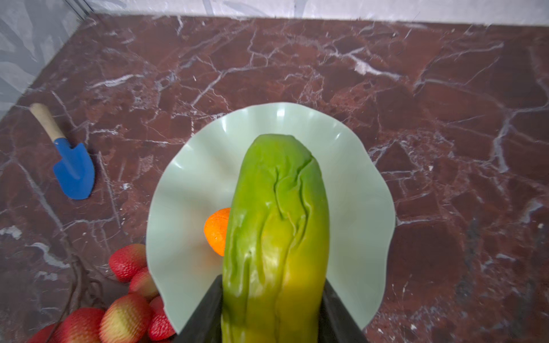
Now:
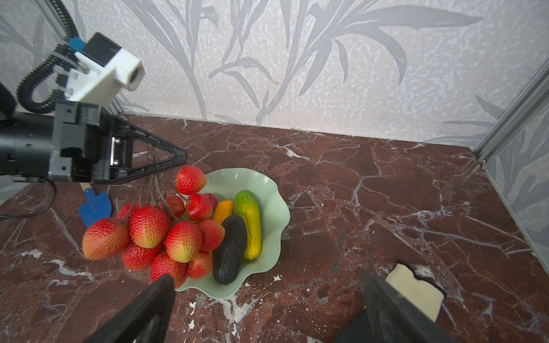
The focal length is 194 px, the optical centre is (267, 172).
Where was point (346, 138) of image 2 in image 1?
[471, 30]
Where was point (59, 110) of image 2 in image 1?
moved
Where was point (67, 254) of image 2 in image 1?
[50, 236]
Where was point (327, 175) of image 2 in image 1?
[436, 109]
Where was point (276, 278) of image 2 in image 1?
hidden
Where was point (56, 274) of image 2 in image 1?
[41, 263]
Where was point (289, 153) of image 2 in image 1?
[360, 68]
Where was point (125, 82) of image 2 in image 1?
moved
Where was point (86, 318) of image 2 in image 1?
hidden
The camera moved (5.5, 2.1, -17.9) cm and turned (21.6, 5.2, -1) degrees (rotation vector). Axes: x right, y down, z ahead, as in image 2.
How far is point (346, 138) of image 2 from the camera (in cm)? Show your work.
Match in image 1: (471, 30)
Lens distortion: small, but non-square pixels can throw off triangulation
Estimated depth ≈ 54.1 cm
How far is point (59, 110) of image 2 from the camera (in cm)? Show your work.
Match in image 1: it moved, so can't triangulate
Estimated depth ≈ 16.3 cm
